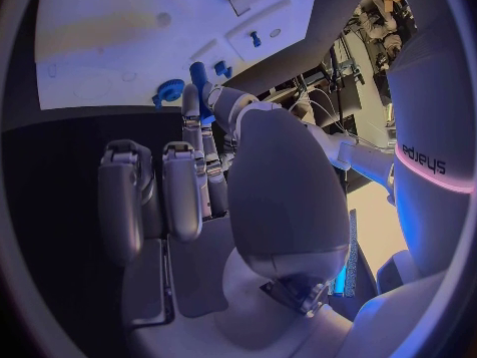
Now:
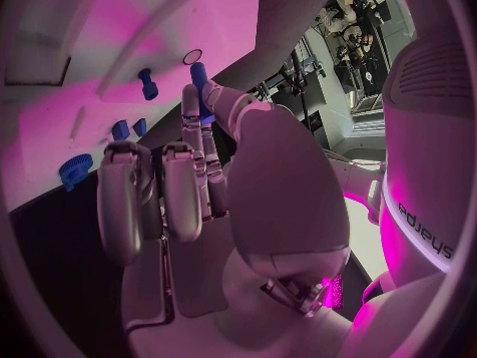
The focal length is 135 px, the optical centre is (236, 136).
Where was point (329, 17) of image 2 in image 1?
[370, 23]
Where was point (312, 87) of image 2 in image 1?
[349, 90]
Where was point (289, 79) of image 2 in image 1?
[327, 77]
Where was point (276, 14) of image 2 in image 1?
[319, 17]
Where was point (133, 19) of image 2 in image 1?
[262, 6]
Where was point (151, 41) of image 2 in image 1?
[264, 19]
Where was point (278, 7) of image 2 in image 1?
[321, 13]
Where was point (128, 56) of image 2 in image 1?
[252, 22]
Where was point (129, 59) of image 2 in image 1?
[252, 23]
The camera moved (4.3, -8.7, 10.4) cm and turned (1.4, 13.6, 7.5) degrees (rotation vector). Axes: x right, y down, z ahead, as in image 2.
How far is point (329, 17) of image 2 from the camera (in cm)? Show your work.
Match in image 1: (370, 23)
Lens distortion: too large to triangulate
Depth by eye ≈ 159.7 cm
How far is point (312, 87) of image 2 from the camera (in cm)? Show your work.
Match in image 1: (349, 90)
Lens distortion: too large to triangulate
Depth by eye ≈ 132.1 cm
